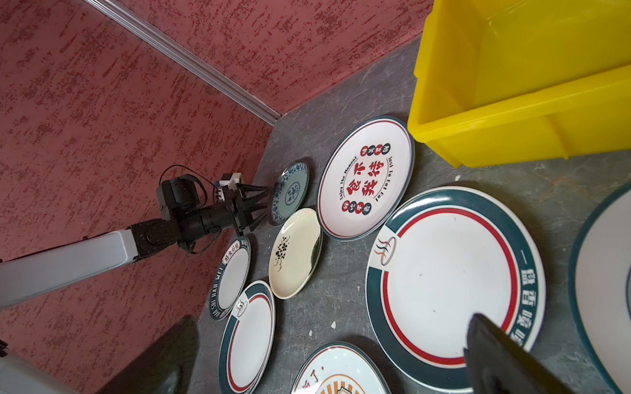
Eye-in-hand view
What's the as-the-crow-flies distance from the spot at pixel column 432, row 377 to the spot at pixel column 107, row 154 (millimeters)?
814mm
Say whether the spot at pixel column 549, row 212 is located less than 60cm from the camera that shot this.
yes
